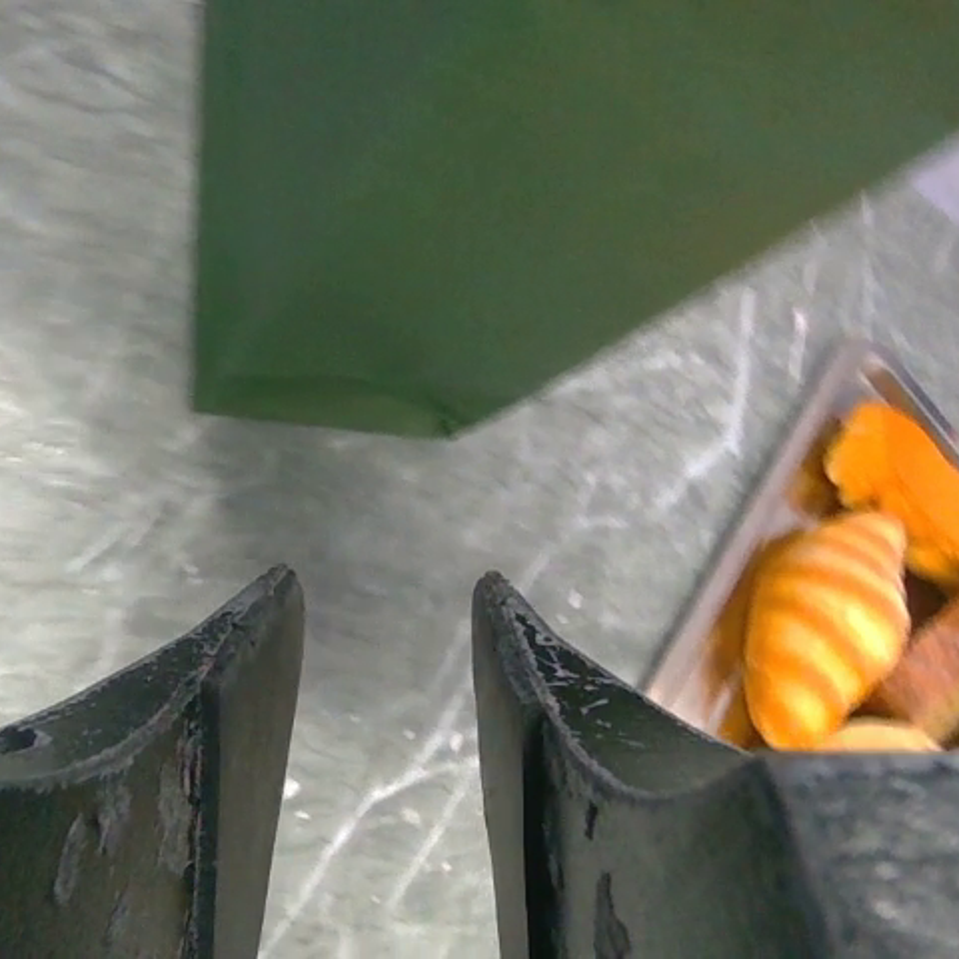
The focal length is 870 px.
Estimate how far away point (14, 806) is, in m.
0.05
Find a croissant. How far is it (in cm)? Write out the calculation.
Pixel: (830, 614)
Opposite edges: (748, 630), (908, 630)
Size in pixels = 908 − 748 = 160 px
True size ≈ 7.0 cm
Depth = focal length × true size / size in pixels = 870 × 7.0 / 160 = 38.1 cm
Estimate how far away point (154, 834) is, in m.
0.07
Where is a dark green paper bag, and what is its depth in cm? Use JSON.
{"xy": [494, 168], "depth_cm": 17.3}
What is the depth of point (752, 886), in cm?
3.5
